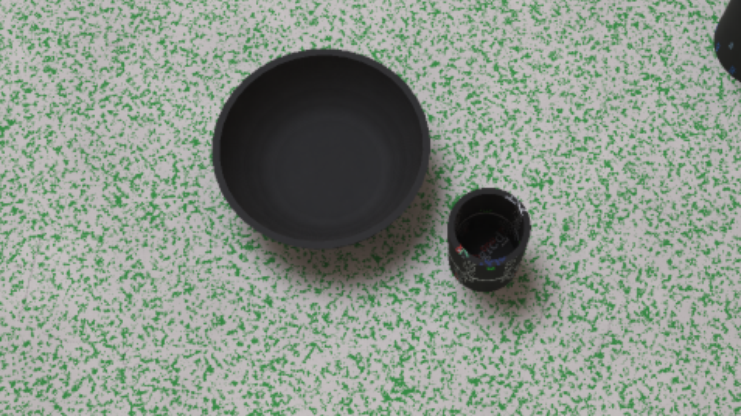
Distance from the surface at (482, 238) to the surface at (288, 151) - 0.090 m
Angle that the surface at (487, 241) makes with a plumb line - 90°
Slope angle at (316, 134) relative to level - 0°
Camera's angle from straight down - 21°
